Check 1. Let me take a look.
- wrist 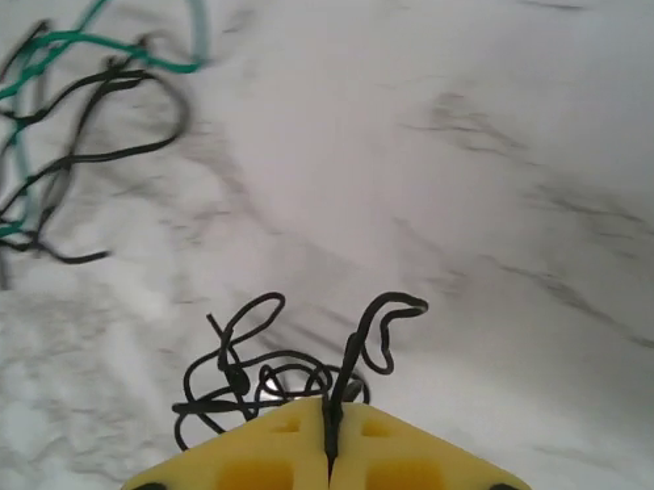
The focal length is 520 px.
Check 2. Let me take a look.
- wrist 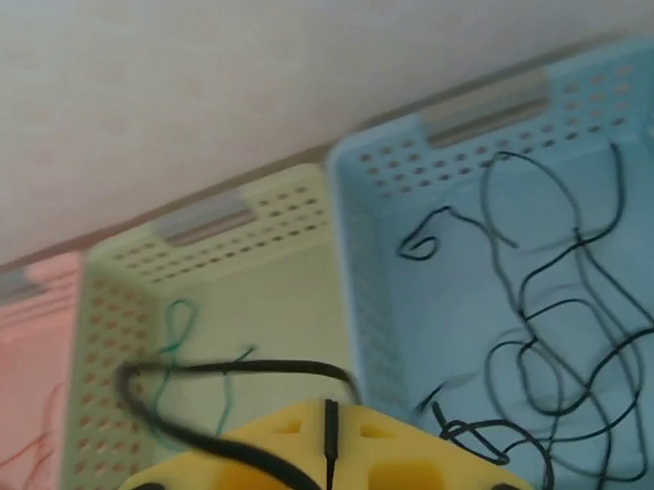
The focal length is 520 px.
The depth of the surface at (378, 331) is 0.322 m.
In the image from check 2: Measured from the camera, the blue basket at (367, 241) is 0.355 m away.
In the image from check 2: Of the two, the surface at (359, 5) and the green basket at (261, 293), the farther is the green basket at (261, 293).
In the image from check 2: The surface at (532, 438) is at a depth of 0.301 m.
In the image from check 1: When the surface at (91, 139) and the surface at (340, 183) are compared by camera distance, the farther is the surface at (91, 139).
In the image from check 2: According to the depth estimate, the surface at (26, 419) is 0.470 m from the camera.
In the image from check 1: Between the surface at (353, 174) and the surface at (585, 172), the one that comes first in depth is the surface at (585, 172).
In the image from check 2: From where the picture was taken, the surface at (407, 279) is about 0.371 m away.
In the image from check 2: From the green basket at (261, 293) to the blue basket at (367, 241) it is 0.111 m.
